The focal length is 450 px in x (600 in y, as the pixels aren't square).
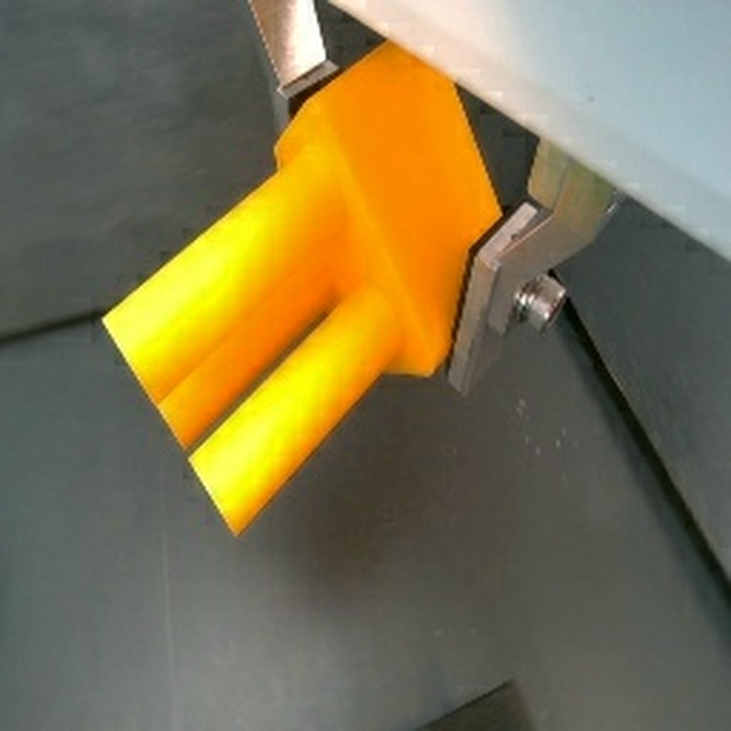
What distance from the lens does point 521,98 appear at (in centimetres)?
6.7

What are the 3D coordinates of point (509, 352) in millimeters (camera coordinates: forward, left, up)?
(269, -92, 7)

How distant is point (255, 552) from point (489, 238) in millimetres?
162

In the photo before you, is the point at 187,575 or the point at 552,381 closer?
the point at 187,575

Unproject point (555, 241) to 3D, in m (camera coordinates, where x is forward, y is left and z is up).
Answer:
(0.100, -0.044, 0.021)

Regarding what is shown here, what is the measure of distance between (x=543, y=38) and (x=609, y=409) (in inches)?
9.13

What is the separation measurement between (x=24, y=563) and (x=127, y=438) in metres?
0.06

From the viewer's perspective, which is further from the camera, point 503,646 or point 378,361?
point 503,646

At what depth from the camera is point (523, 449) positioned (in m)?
0.24

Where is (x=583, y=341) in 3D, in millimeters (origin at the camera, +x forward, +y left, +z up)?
(274, -140, 13)

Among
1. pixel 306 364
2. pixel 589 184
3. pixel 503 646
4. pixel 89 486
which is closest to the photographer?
pixel 589 184

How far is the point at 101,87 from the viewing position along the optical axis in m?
0.25

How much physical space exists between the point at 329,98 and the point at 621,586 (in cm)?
20.9

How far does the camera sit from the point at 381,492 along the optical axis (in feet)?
0.75

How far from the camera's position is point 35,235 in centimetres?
25.5

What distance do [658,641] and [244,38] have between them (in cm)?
31.7

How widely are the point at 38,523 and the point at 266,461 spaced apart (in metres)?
0.18

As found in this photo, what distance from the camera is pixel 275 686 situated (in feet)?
0.62

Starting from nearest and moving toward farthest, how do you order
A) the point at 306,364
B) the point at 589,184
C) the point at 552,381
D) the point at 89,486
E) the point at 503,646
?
the point at 589,184 < the point at 306,364 < the point at 503,646 < the point at 89,486 < the point at 552,381

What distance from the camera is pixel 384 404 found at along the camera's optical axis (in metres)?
0.25

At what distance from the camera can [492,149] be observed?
30.2 cm

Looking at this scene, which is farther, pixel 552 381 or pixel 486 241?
pixel 552 381

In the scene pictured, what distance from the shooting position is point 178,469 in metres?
0.23
